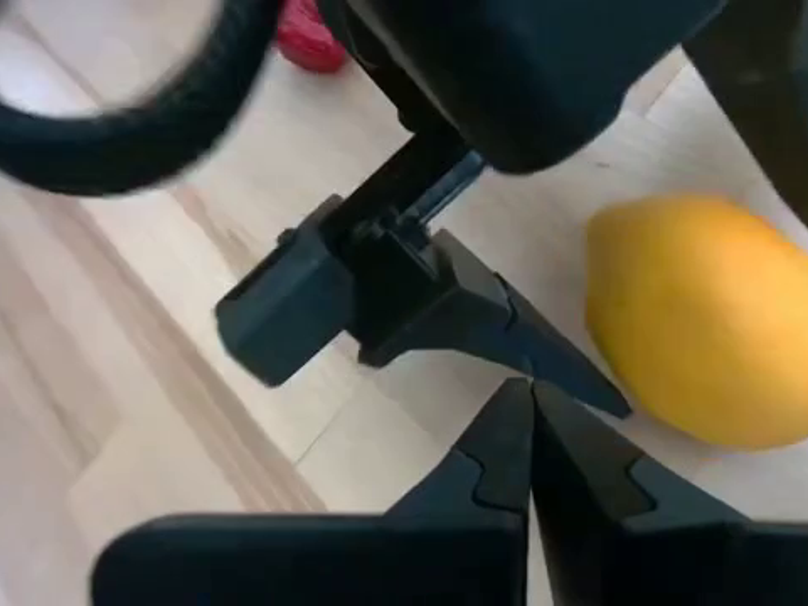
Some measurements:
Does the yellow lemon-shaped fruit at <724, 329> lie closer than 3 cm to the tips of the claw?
Nope
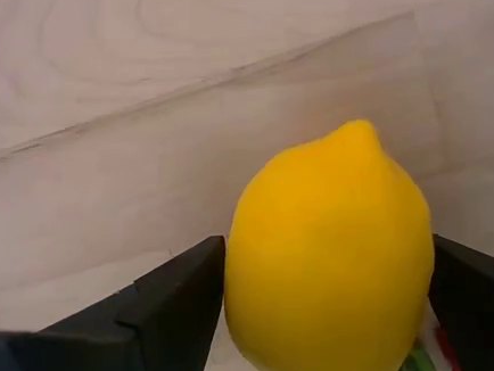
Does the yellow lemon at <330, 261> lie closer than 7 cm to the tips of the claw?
Yep
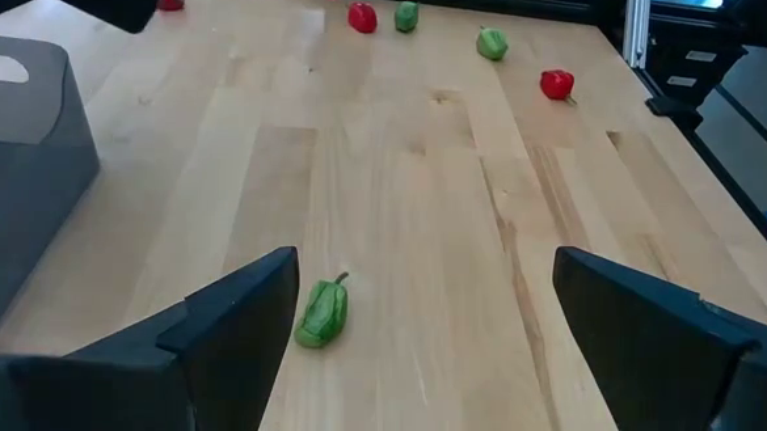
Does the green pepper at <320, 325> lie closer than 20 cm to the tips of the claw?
Yep
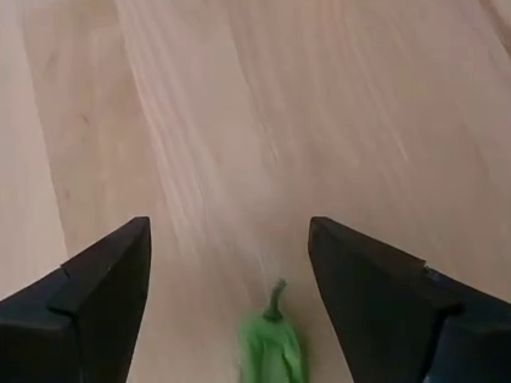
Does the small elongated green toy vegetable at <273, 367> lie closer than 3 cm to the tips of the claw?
Nope
